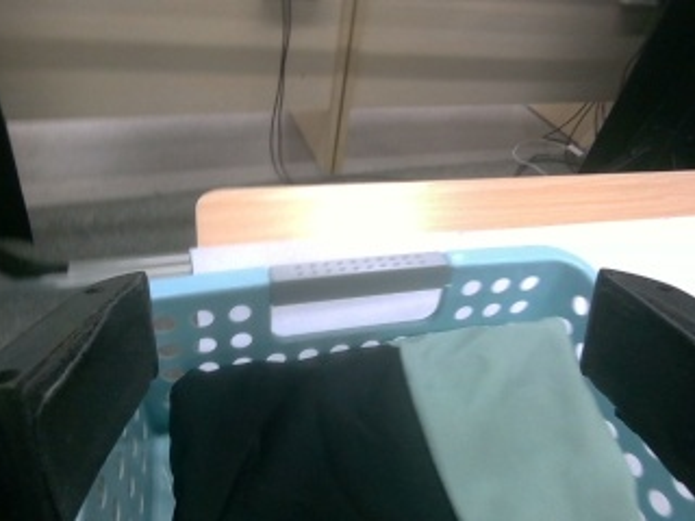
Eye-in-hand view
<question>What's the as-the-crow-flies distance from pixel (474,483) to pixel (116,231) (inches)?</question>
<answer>51.3</answer>
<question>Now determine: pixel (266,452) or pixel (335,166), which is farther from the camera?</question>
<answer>pixel (335,166)</answer>
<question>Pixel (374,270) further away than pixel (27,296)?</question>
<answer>no</answer>
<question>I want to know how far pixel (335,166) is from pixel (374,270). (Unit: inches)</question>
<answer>57.3</answer>
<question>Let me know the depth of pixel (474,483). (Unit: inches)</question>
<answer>5.7</answer>
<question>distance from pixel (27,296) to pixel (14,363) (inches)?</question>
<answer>48.2</answer>
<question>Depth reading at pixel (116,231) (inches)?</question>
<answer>49.3</answer>
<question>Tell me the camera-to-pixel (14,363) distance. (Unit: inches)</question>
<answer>2.3</answer>
